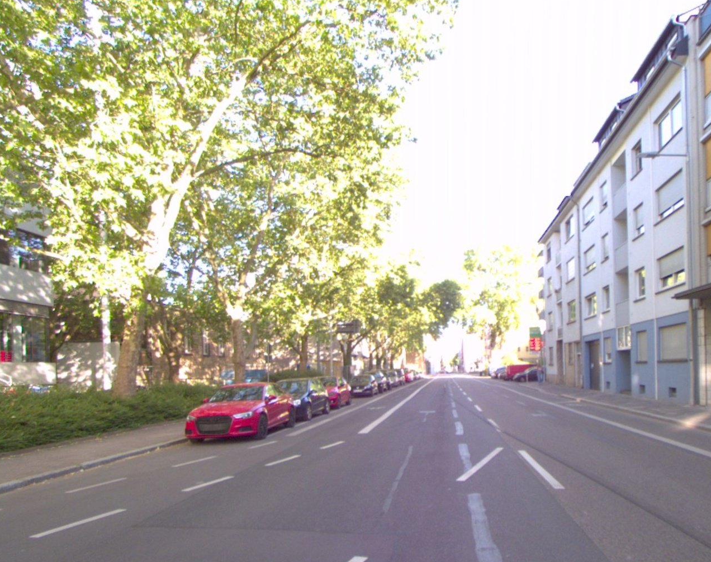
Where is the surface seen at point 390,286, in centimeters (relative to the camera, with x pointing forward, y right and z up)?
(3279, 251, -46)

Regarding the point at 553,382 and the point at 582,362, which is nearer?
the point at 582,362

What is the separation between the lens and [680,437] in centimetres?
1055

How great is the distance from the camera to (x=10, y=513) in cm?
737

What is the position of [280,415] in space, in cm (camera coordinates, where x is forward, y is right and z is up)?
(1415, -195, -374)

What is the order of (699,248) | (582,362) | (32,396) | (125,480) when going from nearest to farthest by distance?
(125,480) → (32,396) → (699,248) → (582,362)

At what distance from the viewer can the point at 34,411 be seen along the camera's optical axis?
501 inches

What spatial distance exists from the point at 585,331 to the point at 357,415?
59.2ft

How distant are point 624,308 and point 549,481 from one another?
1951 centimetres

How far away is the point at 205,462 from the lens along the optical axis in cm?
1034

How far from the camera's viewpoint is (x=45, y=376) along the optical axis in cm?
2994

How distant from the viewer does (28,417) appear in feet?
40.8

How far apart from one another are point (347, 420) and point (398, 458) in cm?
848

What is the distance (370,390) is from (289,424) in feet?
54.9

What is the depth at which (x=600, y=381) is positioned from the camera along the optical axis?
90.1 feet

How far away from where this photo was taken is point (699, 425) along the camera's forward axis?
11668 mm

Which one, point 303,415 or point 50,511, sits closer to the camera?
point 50,511

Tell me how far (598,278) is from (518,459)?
22.1 meters

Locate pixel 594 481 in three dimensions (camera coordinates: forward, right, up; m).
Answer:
(6.55, 3.48, -2.86)

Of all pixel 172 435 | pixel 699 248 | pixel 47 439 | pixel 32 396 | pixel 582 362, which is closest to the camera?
pixel 47 439

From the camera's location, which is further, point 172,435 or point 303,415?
point 303,415

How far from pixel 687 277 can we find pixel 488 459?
1276 centimetres

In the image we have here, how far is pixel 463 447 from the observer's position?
10.2 meters
